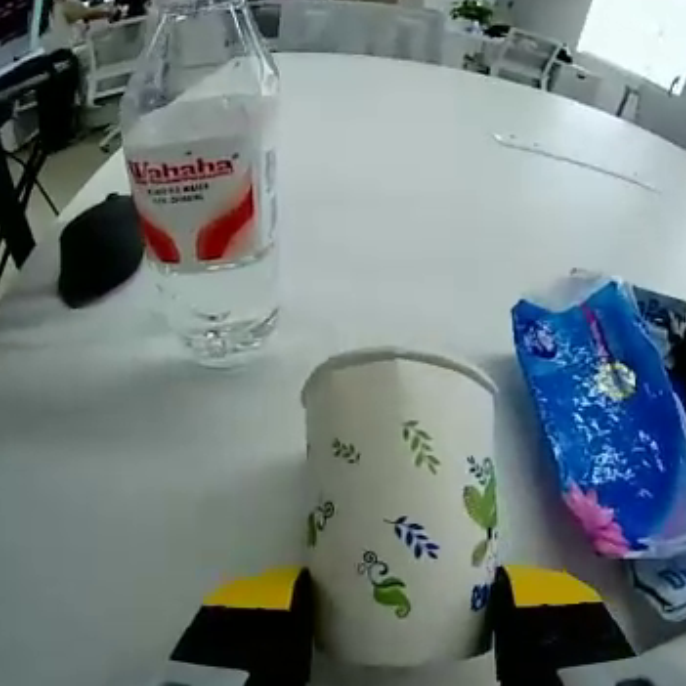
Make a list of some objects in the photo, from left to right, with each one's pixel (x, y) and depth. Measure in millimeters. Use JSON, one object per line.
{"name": "black computer mouse", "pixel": [100, 247], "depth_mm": 182}
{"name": "office chair", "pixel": [524, 57], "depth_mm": 2375}

